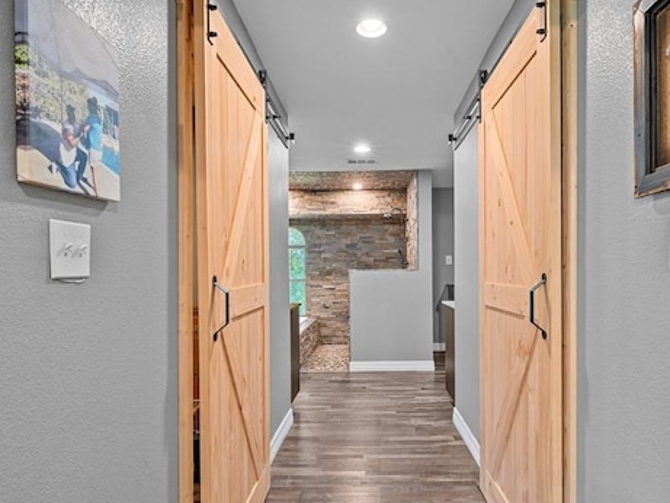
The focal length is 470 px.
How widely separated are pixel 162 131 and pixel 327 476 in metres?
2.08

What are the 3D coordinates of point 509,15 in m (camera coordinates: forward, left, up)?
(2.11, -0.80, 1.08)

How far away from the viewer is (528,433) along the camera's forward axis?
5.74 feet

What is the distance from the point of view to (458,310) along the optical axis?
3372 mm

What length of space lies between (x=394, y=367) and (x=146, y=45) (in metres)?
4.62

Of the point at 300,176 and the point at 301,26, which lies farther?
the point at 300,176

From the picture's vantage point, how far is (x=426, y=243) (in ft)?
18.5

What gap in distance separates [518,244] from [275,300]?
1.66 meters

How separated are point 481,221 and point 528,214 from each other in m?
0.66

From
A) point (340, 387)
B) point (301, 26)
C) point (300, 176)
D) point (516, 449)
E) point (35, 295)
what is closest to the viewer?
point (35, 295)

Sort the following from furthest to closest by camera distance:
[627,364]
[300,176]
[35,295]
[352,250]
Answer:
1. [352,250]
2. [300,176]
3. [627,364]
4. [35,295]

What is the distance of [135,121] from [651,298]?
139 centimetres

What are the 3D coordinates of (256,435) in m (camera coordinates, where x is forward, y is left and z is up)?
(2.26, 0.37, -0.89)

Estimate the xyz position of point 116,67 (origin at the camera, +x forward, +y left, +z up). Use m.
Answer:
(1.19, 0.53, 0.45)

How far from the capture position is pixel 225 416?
1.80m

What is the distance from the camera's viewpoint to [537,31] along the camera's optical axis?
1.60 meters

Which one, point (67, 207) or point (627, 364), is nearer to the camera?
point (67, 207)

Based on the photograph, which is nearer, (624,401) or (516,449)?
(624,401)

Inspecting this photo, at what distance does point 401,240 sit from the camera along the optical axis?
304 inches

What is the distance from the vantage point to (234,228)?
1.94m

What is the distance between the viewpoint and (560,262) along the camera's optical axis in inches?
59.6

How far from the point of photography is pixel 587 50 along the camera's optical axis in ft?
4.63

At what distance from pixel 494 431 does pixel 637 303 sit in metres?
1.30
